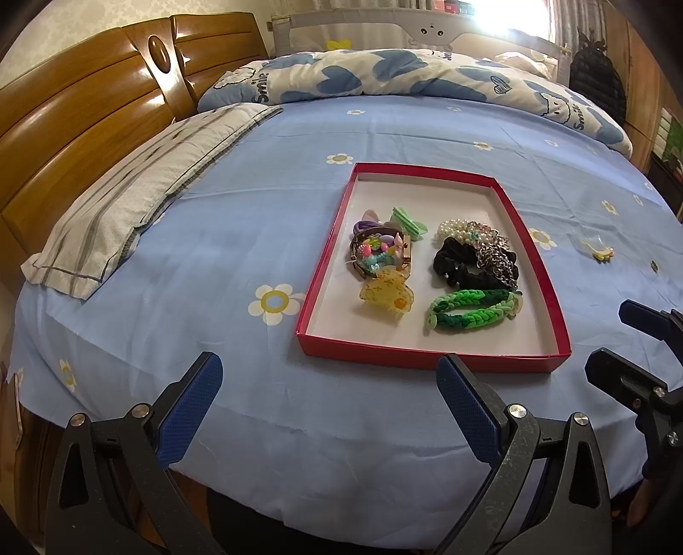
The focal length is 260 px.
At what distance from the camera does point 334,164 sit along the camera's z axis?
407 millimetres

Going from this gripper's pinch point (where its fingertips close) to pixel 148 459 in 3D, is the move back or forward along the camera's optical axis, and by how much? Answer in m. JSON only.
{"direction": "back", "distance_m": 0.086}

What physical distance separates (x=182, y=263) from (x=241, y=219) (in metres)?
0.098

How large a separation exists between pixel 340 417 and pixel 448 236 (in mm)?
197

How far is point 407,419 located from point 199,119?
0.850m

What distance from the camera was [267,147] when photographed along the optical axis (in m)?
0.496

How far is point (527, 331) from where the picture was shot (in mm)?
178

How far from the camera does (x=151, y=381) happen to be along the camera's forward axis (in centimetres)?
18.1

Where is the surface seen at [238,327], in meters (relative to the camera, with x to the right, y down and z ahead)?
(-0.077, 0.039, 0.212)

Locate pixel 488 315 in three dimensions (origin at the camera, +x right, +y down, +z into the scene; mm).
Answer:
(127, 27, 183)

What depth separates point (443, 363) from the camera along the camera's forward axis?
98 millimetres

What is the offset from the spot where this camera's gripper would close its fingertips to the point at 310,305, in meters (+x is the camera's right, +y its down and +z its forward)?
(-0.015, -0.017, 0.068)

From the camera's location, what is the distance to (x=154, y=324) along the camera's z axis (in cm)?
22.2

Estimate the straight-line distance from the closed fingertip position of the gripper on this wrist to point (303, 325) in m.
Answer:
0.059

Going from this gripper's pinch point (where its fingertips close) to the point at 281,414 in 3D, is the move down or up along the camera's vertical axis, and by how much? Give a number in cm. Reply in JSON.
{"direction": "down", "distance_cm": 5.7}

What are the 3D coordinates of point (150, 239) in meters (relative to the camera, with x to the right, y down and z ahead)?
(-0.272, -0.064, 0.330)

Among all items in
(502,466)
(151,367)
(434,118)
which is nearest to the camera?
(502,466)

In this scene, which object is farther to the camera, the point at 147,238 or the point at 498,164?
the point at 498,164

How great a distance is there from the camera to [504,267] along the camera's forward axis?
0.660 feet

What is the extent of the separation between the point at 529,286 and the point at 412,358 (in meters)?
0.157

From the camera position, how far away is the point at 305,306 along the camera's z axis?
18.9 centimetres

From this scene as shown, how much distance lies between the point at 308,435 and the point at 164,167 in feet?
1.665

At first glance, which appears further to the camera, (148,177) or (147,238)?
(148,177)

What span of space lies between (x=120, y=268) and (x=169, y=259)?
99 millimetres

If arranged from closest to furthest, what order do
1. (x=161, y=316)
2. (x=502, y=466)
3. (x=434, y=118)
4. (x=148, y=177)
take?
(x=502, y=466)
(x=161, y=316)
(x=148, y=177)
(x=434, y=118)

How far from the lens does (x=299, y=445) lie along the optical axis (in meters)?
0.148

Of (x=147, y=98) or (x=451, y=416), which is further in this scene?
(x=147, y=98)
